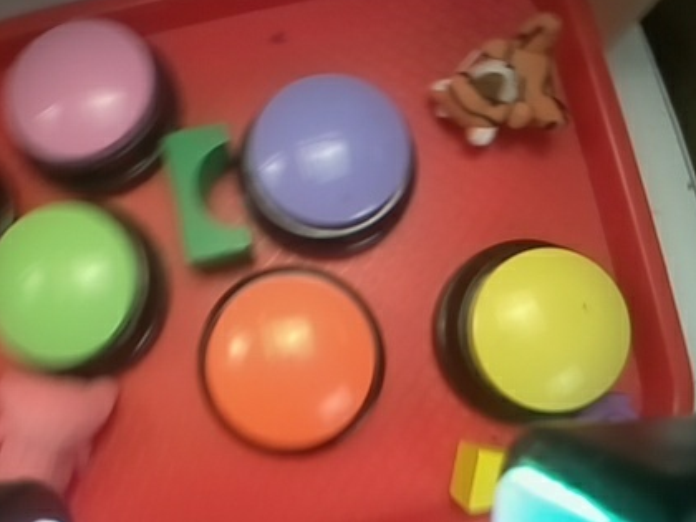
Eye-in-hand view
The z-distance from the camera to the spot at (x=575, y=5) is 0.289 metres.
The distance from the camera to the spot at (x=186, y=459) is 0.250 metres.
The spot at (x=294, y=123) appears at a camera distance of 0.255 metres.
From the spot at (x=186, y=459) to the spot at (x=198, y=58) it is 0.207 metres.
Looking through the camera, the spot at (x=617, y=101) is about 0.283 metres away.
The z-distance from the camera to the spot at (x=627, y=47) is 0.316 metres.
